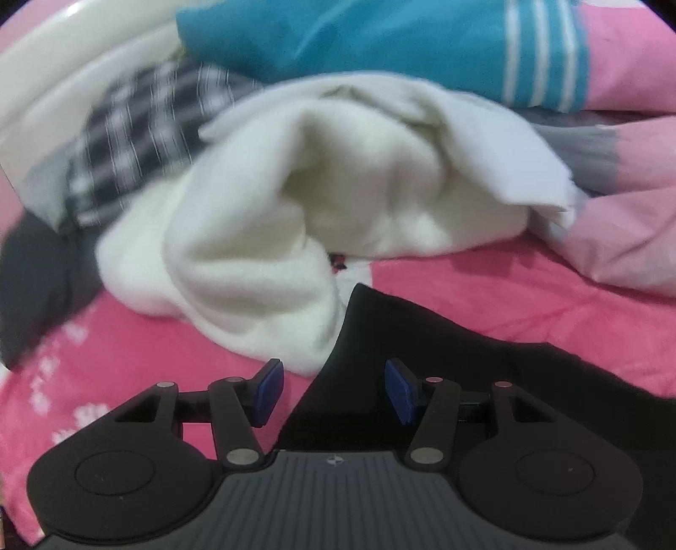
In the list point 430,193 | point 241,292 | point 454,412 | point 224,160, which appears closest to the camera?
point 454,412

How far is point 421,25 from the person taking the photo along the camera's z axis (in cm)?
17.7

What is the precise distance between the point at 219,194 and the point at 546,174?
0.572 feet

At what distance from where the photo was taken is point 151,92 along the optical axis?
232 mm

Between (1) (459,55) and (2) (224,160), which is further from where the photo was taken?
(1) (459,55)

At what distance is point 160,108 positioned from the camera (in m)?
0.234

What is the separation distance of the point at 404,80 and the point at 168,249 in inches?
6.24

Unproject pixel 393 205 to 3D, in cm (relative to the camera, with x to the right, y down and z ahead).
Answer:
(3.7, -5.4, 19.5)

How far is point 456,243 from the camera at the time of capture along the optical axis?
212 millimetres

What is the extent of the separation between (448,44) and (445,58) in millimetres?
13

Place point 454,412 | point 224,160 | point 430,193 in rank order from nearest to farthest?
point 454,412
point 224,160
point 430,193

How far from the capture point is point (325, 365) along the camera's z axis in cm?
16.8

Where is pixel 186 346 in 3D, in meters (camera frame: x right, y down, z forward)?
(-0.105, 0.039, 0.202)

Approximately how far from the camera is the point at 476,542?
3.4 centimetres

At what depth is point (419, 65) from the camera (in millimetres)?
206

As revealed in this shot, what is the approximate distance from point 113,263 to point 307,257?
0.171 m

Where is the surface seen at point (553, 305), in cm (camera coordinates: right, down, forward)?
(15.4, 1.1, 18.6)

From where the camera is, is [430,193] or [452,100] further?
[430,193]

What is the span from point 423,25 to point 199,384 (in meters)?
0.312

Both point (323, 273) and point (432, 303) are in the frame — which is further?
point (432, 303)

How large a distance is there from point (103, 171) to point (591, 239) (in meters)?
0.441

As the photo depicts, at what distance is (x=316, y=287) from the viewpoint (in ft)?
0.548

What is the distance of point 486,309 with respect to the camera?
0.641ft
